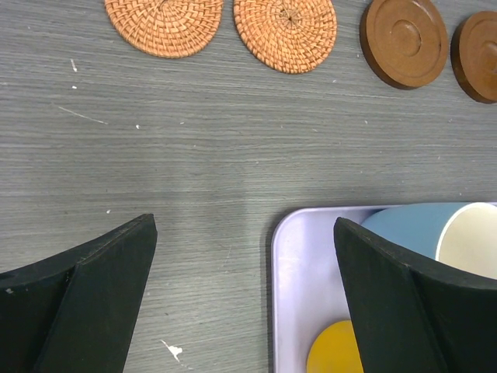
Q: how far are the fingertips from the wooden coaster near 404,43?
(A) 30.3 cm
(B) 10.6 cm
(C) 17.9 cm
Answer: A
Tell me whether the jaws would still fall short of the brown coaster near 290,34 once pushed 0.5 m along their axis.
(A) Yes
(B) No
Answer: B
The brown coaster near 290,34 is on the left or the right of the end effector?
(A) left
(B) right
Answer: B
